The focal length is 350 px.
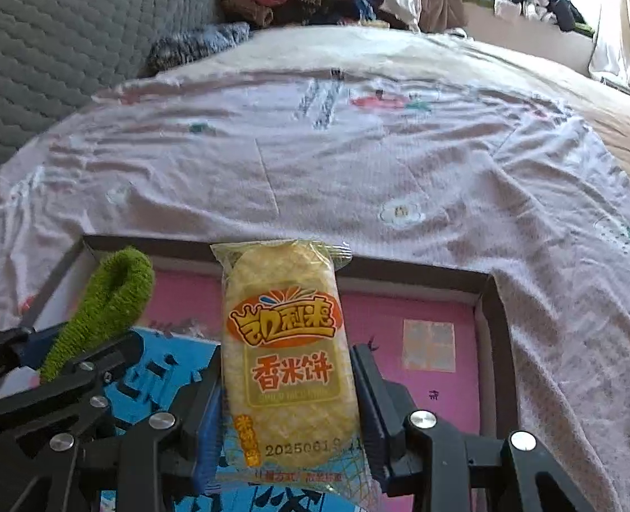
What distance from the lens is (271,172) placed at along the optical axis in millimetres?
311

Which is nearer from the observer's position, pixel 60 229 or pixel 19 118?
pixel 60 229

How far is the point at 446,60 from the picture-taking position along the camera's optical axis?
2.393 ft

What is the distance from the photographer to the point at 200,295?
221 mm

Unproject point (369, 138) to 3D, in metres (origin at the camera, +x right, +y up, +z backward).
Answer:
(0.059, 0.126, -0.352)

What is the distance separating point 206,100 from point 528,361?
0.521 metres

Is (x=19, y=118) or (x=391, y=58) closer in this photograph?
(x=19, y=118)

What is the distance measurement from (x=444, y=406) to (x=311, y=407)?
0.108 m

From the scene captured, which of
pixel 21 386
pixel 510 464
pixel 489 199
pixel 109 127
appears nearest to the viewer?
pixel 510 464

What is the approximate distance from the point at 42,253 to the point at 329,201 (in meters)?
0.284

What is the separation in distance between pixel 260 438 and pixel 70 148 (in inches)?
21.33

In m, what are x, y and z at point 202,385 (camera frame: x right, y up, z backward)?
(-0.032, -0.037, -0.089)

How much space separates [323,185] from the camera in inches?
11.51

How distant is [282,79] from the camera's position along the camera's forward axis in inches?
21.08

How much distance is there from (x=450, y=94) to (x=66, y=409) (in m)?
0.589

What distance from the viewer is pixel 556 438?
0.138 metres

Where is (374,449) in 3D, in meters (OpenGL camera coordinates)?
(0.015, -0.047, -0.075)

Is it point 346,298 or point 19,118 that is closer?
point 346,298

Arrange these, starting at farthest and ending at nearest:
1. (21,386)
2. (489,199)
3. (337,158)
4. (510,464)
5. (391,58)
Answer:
(391,58), (337,158), (489,199), (21,386), (510,464)

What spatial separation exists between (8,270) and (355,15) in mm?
1667

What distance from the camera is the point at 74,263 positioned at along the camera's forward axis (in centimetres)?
22.6

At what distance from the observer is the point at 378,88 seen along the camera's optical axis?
0.491 metres

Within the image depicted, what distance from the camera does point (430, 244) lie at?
23.8 cm
